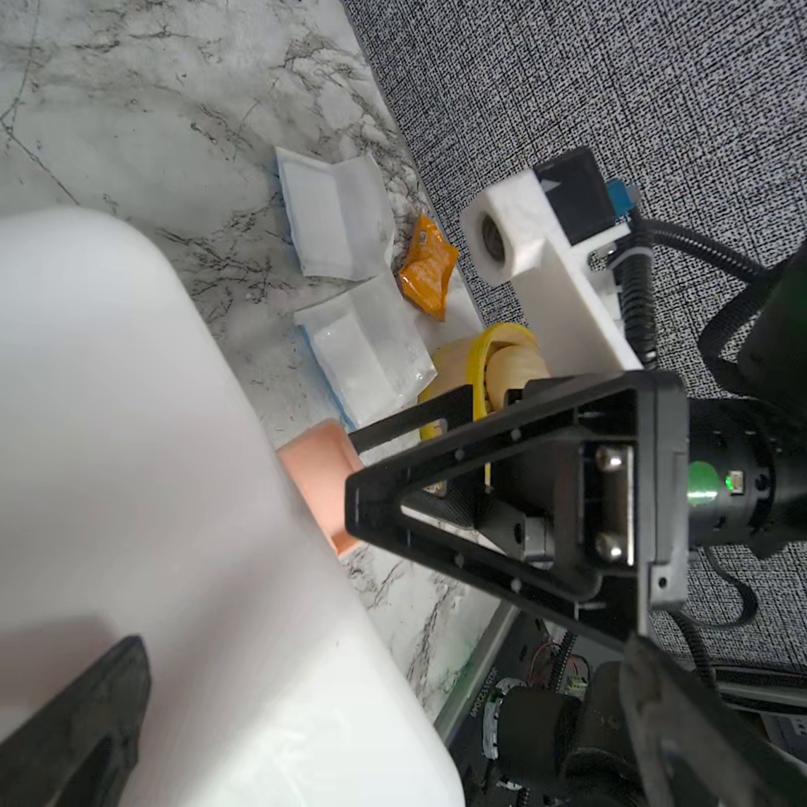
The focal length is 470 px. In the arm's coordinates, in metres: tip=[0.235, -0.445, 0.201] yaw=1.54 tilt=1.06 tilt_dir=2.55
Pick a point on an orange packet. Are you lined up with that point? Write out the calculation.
Orange packet: pixel (426, 272)
Spot straight below the gripper: (101, 617)
Offset right in the image ≈ 0.218 m
Offset up in the image ≈ 0.265 m
Image right, in the arm's axes = (cos(yaw), sin(yaw)) = (cos(1.54), sin(1.54)) = (0.031, 1.000)
Image up, in the arm's axes = (-sin(yaw), cos(yaw)) = (-1.000, 0.031)
Move = offset right * image right + offset up * image up = 0.218 * (0.031, 1.000) + 0.265 * (-1.000, 0.031) = (-0.258, 0.226) m
Target = tip + move = (0.235, -0.445) + (-0.258, 0.226) = (-0.023, -0.219) m
Length of the move = sqrt((-0.258)^2 + 0.226^2) = 0.343 m
Lined up (within 0.02 m)? 0.343 >= 0.02, so no
